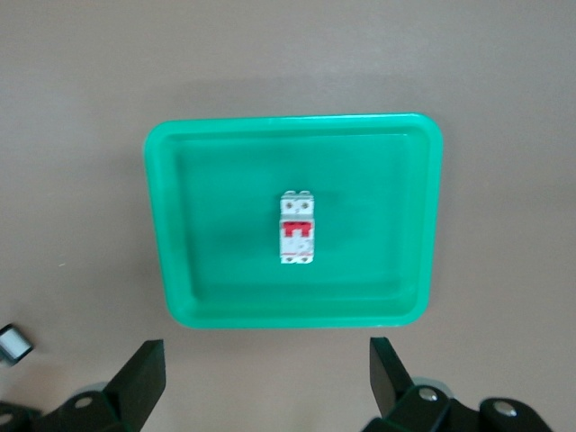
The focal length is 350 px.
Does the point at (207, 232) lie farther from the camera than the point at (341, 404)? no
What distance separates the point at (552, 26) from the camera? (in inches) 14.4 inches
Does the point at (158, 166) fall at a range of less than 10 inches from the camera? no
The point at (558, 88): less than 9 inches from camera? no
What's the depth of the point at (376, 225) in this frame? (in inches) 17.2 inches
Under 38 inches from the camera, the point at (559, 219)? yes
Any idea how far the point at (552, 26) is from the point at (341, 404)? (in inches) 21.6 inches
